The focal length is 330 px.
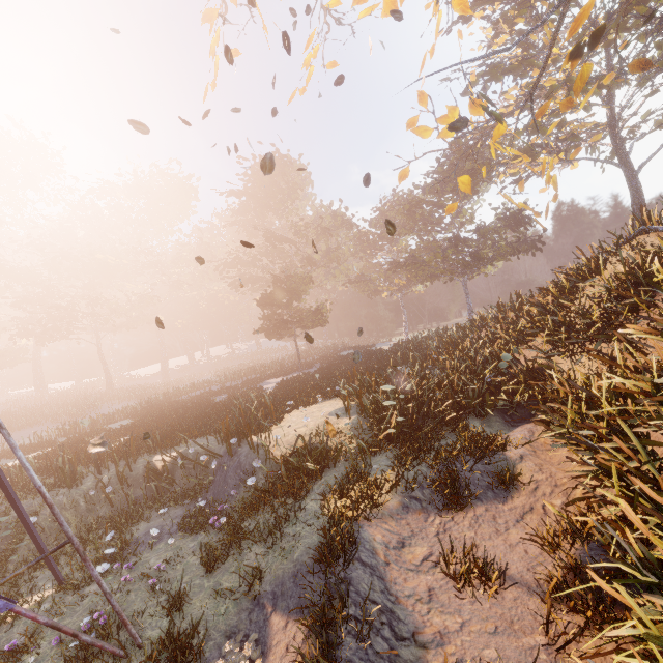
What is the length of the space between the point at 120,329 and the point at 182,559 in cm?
5439

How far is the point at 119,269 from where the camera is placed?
46.7 metres

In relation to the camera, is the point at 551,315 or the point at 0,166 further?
the point at 0,166

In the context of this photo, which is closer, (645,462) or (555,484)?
(645,462)

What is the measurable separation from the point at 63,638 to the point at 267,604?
3.82 metres

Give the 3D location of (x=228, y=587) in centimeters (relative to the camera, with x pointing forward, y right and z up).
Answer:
(622, -193, -481)

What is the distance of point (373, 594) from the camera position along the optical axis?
5.12m

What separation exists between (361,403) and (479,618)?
730 cm

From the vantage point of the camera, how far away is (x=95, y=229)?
1943 inches

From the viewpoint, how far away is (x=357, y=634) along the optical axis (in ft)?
14.7

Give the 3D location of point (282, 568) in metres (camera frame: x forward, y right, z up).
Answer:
(6.12, -0.91, -4.37)

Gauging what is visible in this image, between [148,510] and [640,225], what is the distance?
18640 millimetres

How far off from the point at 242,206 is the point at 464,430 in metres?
42.0

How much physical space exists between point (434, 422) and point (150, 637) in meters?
8.44

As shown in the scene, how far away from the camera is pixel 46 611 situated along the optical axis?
21.5 ft

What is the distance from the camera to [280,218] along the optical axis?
145ft

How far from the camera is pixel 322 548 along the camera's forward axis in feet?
20.2

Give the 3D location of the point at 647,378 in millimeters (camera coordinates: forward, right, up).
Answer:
(5617, 5363, -799)

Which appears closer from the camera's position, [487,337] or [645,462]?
[645,462]

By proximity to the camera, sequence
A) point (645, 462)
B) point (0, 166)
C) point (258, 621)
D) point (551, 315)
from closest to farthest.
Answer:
point (645, 462), point (258, 621), point (551, 315), point (0, 166)

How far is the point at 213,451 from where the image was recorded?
39.6 feet

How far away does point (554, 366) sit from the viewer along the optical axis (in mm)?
9508

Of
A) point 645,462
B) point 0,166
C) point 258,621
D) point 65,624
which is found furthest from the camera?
point 0,166
